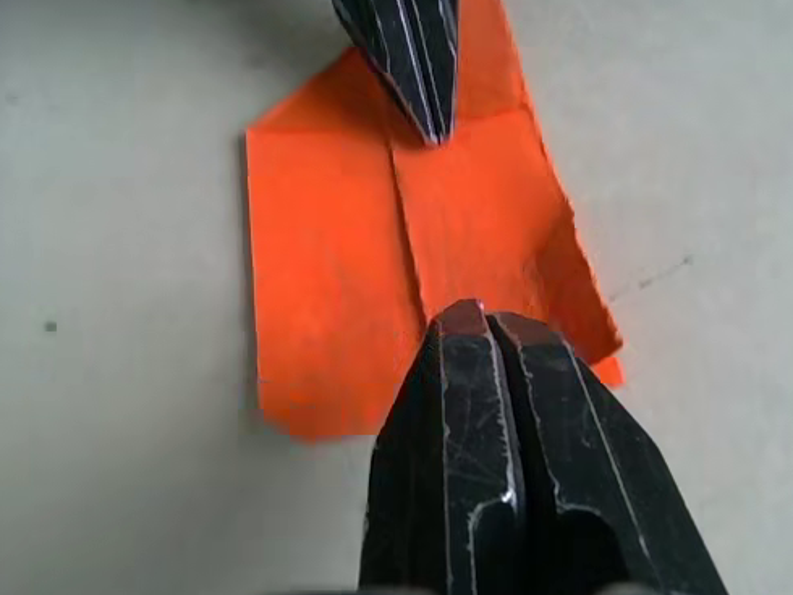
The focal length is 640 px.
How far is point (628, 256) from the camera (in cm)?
14.3
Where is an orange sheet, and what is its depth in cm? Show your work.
Position in the image: (377, 228)
Edge pixels: (253, 251), (544, 151)
Size in the image = √((544 - 253)² + (251 - 151)²) = 308 px
Real size ≈ 7.3 cm
Distance = focal length × real size / size in the image = 640 × 7.3 / 308 = 15.2 cm
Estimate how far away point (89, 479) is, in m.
0.121
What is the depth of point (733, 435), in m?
0.124
